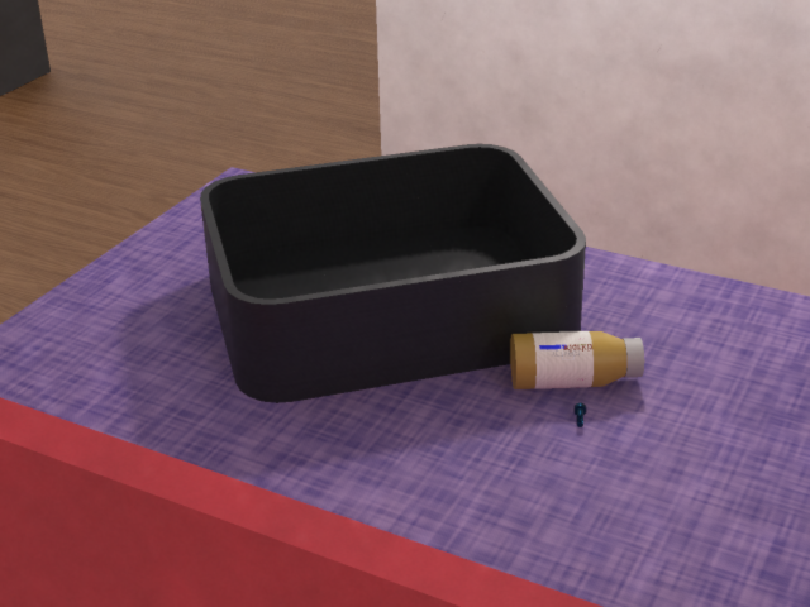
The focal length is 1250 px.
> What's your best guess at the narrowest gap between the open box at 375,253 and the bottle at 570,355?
6 millimeters
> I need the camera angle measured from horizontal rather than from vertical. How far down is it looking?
32 deg
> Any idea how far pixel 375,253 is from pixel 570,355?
262 millimeters
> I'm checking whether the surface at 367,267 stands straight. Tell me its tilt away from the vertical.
90 deg
